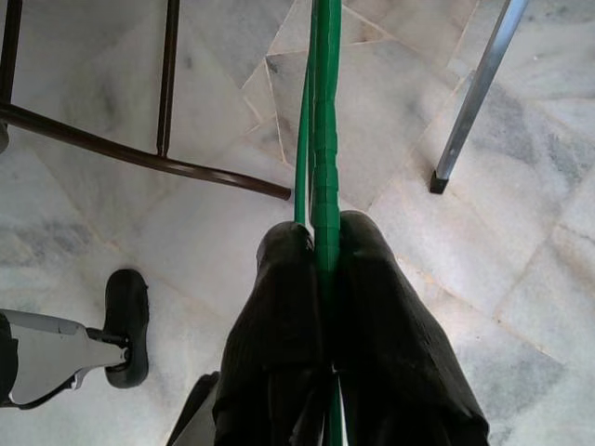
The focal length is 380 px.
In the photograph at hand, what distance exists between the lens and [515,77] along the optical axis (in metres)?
0.646

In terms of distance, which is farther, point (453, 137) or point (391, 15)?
point (391, 15)

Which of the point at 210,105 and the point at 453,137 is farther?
the point at 210,105

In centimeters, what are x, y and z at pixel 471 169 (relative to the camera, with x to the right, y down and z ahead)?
(29.6, -8.1, 63.7)

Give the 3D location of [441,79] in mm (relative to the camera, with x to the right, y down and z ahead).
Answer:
(250, -239, 652)

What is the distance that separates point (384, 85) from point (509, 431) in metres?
0.603

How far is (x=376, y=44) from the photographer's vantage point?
664 millimetres

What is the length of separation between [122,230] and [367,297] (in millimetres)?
671

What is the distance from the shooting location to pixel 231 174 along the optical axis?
0.563 metres

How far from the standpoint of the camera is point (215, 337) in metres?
0.635

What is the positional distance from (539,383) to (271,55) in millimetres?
708

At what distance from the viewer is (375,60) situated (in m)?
0.661

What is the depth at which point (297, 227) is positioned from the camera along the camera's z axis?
0.276 ft

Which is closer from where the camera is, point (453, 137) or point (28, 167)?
point (453, 137)

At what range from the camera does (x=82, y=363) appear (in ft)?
1.578

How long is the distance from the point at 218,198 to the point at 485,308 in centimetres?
48.0

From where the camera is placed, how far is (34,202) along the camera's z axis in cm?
67.0

